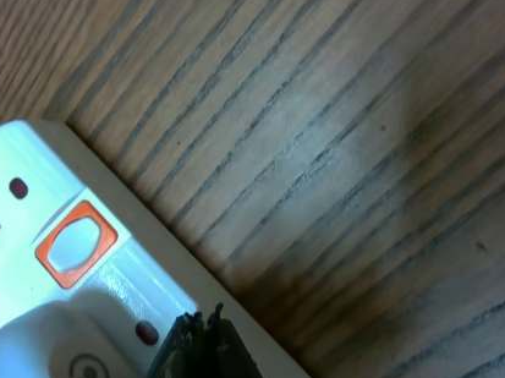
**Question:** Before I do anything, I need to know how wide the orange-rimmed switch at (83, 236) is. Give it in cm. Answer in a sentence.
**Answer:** From the image, the width of the orange-rimmed switch at (83, 236) is estimated at 1.5 cm.

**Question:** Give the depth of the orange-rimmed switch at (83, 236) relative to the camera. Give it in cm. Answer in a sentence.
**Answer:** The distance between the lens and the orange-rimmed switch at (83, 236) is 10.8 cm.

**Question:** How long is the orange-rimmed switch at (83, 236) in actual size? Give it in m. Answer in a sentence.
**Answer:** The longest measurement of the orange-rimmed switch at (83, 236) is around 0.021 m.

